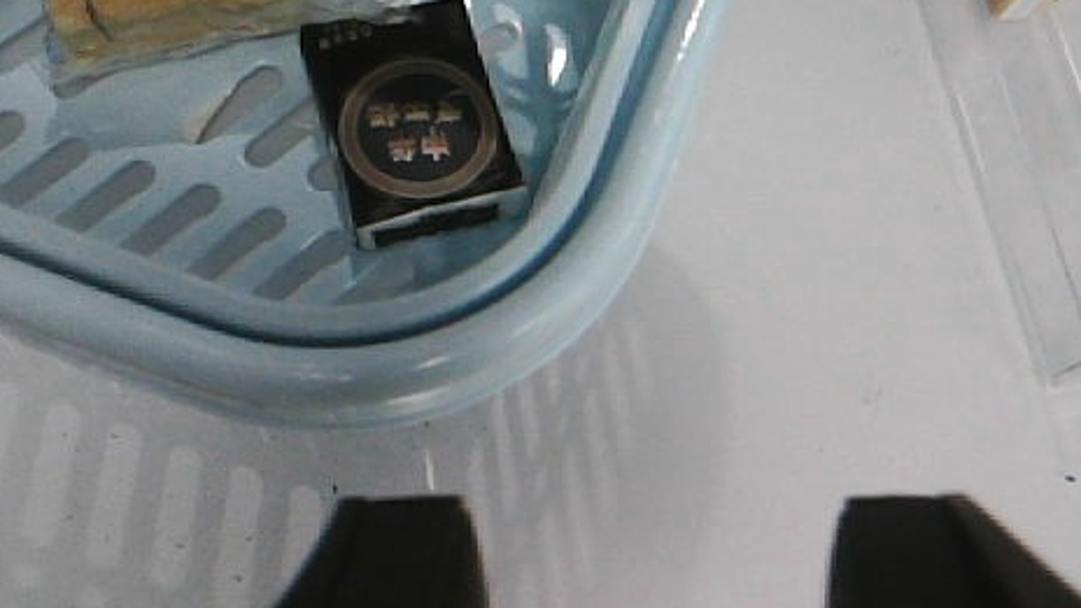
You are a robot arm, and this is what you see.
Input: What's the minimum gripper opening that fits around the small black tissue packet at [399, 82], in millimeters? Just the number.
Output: 53
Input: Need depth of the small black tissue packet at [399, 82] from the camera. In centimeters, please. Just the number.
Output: 37.0
